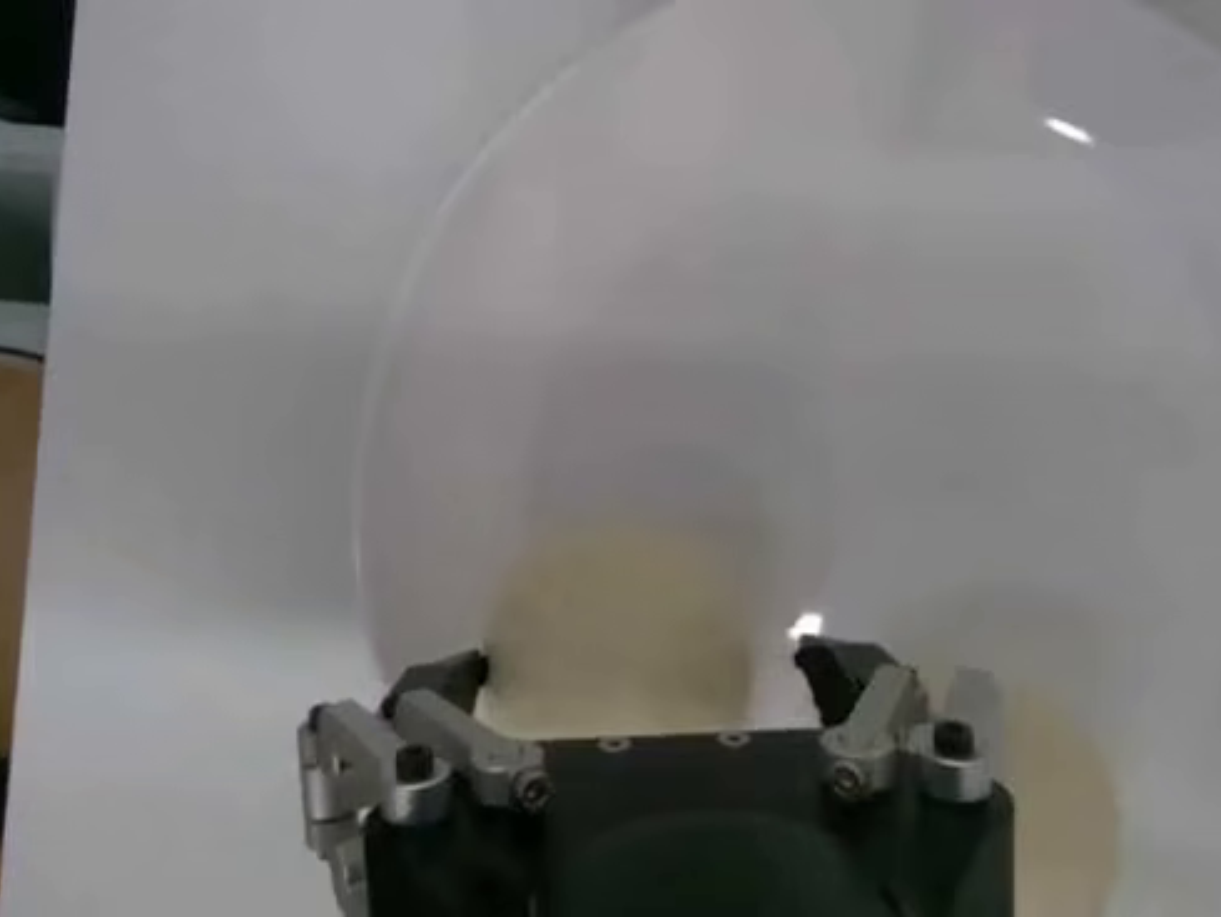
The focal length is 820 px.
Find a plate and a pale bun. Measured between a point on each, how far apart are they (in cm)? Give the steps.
Plate: pixel (845, 300), depth ≈ 24.8 cm
Pale bun: pixel (634, 611), depth ≈ 23.7 cm
Offset in the image plane ≈ 11.2 cm
Depth offset = 24.8 − 23.7 = 1.1 cm
Straight-line distance = √(offset in the image plane² + depth offset²) = √(11.2² + 1.1²) = 11.3 cm
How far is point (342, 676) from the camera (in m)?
0.25
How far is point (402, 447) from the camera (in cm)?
24.6
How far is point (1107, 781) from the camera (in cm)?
24.3
